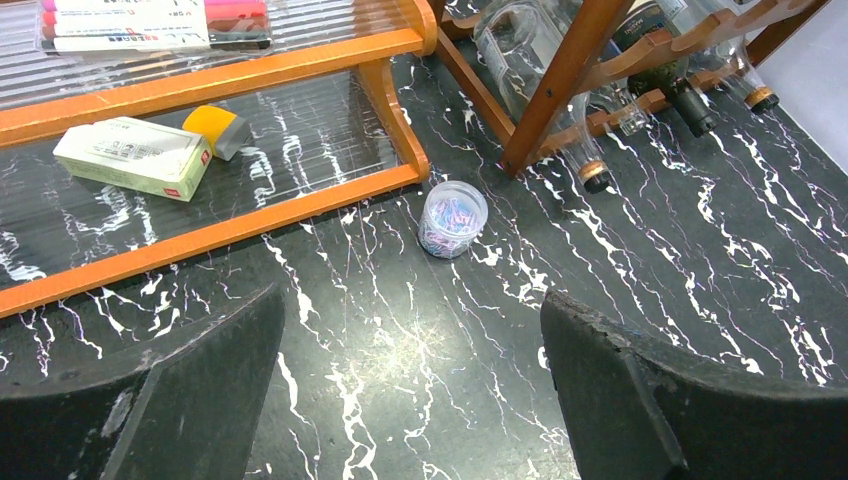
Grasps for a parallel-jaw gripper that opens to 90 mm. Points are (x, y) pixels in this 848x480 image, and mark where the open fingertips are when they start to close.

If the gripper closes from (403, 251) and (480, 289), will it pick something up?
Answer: No

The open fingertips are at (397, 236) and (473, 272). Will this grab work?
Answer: No

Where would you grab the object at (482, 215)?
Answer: [[413, 205], [487, 240]]

